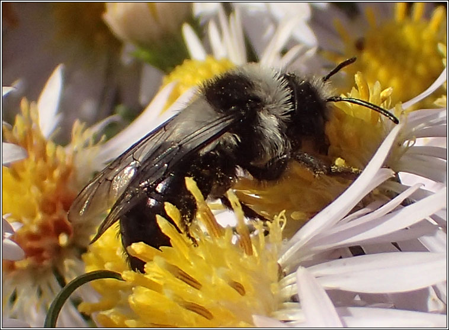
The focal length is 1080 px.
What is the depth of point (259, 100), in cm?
5.3
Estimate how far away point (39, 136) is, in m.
0.073
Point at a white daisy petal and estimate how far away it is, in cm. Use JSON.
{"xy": [345, 198], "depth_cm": 5.2}
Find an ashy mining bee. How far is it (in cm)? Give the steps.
Pixel: (214, 148)
Edge pixels: (71, 219), (353, 58)
Size in pixels = √((353 - 71)² + (219 - 58)²) = 325 px
Actual size ≈ 1.6 cm
Distance from the camera = focal length × actual size / size in pixels = 1080 × 1.6 / 325 = 5.3 cm
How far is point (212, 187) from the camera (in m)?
0.055
